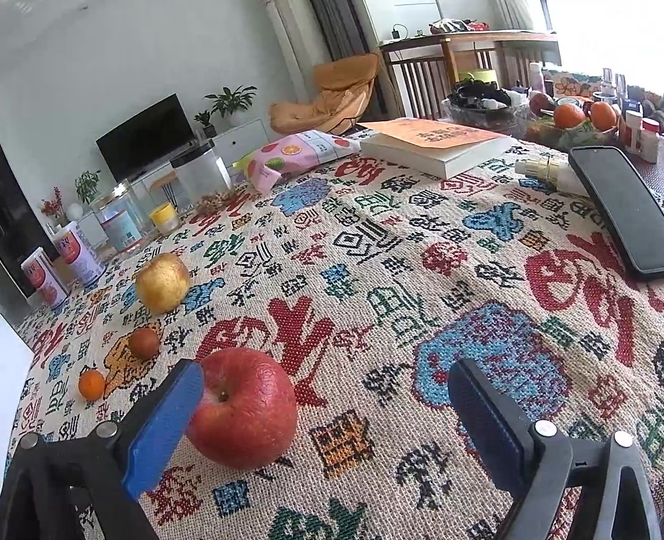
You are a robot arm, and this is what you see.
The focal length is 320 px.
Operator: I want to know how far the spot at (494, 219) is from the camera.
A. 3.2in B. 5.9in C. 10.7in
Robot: C.
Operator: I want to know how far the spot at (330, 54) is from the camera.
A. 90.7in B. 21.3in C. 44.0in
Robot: A.
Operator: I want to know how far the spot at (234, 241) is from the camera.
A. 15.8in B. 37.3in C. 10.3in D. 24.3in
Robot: A.
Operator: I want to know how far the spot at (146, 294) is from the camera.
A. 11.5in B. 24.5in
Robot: A.
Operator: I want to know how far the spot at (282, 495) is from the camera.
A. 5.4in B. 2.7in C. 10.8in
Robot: A.
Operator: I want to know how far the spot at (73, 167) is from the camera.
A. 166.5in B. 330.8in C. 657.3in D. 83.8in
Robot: D.
